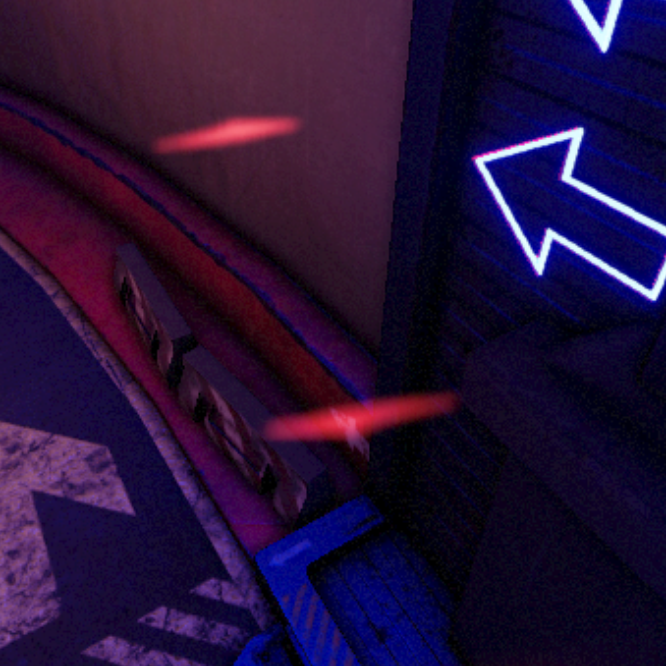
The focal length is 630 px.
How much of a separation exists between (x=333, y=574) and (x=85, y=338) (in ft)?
17.5

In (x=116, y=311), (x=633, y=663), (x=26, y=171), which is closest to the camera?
(x=633, y=663)

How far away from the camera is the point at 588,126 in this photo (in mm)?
3416

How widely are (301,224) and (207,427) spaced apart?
288 centimetres

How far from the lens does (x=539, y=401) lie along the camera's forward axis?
12.3ft

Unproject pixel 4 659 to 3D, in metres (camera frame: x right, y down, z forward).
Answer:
(-3.33, 3.24, 6.55)

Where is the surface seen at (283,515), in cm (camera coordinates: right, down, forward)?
(-59, 204, 752)

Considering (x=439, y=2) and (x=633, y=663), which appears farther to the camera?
(x=633, y=663)

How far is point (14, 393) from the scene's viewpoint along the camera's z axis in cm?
893

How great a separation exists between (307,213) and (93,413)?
4.14m

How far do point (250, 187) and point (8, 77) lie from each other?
28.2 ft

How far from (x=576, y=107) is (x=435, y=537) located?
4.81 metres

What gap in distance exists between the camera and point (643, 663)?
4.27 m

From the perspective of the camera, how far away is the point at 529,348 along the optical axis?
4001mm

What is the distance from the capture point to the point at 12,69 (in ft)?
42.2

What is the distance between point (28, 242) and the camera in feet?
37.1

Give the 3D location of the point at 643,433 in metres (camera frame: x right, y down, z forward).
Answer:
(1.61, 0.49, 3.53)

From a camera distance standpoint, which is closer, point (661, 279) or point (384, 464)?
point (661, 279)

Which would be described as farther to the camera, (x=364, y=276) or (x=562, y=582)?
(x=364, y=276)

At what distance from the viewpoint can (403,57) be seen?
5.17m

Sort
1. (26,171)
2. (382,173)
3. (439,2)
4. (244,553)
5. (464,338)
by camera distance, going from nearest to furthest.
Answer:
(439,2) < (464,338) < (382,173) < (244,553) < (26,171)

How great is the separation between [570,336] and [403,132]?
1.76 m

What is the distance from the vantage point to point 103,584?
7.12 metres
